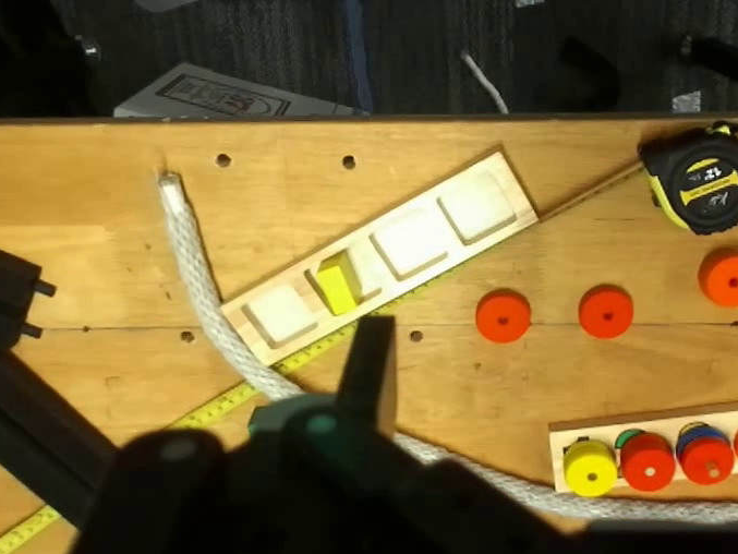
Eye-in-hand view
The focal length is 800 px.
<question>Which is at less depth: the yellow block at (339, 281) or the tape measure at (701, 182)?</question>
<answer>tape measure</answer>
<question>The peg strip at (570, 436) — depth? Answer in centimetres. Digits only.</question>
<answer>56.8</answer>
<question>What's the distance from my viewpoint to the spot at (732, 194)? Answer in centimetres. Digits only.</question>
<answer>45.2</answer>
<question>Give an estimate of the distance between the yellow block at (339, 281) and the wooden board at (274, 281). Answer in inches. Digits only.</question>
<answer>1.7</answer>
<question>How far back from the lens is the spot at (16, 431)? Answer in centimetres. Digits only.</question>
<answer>62.7</answer>
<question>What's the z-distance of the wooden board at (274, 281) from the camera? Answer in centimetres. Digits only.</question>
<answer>54.2</answer>
